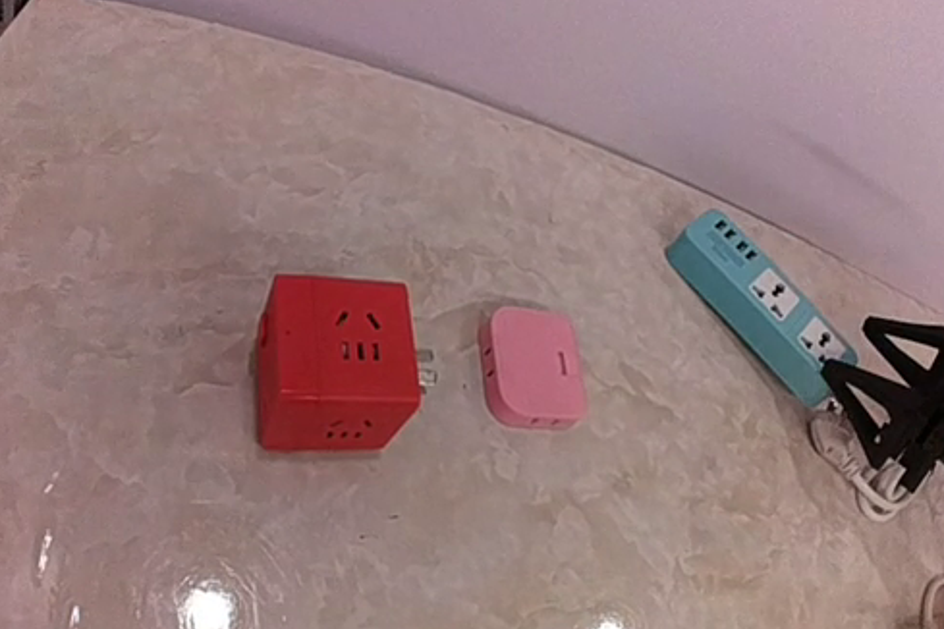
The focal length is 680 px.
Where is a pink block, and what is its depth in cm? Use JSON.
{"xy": [529, 348], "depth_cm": 36.8}
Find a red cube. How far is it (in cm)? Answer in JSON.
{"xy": [336, 342], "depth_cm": 26.3}
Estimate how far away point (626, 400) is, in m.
0.410
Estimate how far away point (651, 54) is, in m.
0.429
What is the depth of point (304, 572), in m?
0.277
